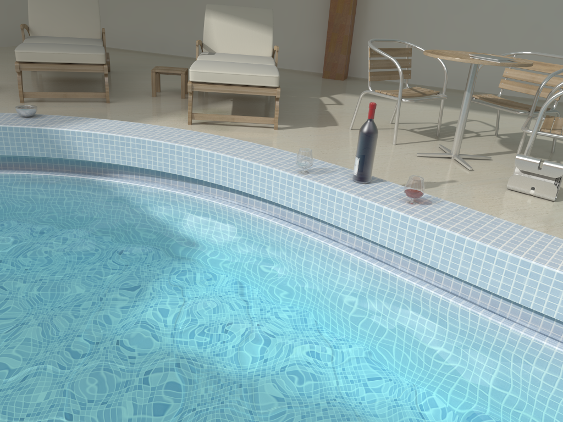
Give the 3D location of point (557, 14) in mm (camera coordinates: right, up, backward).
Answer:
(3339, 2387, -5905)

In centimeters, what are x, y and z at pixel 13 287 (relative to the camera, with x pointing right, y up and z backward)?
(-117, -33, -213)

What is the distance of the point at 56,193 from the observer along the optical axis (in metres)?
3.09

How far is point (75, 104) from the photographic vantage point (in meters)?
4.23

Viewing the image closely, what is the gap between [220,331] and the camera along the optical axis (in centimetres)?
196

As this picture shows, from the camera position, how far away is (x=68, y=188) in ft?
10.4

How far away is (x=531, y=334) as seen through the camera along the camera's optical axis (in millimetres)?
2083

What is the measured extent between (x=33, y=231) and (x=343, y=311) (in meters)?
1.69

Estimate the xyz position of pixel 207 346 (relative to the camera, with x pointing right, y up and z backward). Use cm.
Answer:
(-28, -52, -187)

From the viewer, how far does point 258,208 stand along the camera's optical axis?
3103 mm

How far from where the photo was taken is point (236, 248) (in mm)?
2602

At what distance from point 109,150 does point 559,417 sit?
9.37 feet

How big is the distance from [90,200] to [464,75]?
5.27m

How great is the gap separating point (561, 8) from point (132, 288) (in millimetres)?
6137

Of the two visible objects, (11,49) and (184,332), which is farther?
(11,49)

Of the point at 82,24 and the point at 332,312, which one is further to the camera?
the point at 82,24

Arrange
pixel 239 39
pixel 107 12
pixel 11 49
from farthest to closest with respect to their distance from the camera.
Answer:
pixel 107 12, pixel 11 49, pixel 239 39

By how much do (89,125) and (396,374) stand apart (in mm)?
2623

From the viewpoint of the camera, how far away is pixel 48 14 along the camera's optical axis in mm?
5162

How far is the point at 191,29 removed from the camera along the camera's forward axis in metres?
7.40

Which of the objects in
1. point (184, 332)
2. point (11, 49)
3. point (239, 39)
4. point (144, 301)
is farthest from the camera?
point (11, 49)

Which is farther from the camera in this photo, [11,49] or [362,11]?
[11,49]

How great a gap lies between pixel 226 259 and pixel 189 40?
5859mm
